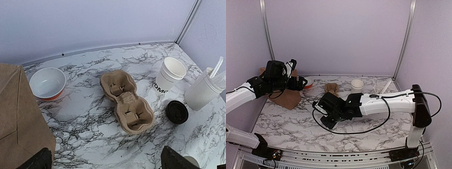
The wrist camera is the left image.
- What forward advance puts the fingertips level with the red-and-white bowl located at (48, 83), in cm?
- 30.9cm
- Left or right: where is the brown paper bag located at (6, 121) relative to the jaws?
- left
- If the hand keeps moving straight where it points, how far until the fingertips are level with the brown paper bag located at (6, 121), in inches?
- 1.0in
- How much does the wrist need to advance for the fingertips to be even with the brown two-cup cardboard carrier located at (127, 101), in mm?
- 255mm
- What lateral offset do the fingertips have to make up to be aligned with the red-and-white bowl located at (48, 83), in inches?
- 7.3in to the left
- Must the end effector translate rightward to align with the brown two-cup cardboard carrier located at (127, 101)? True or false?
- true
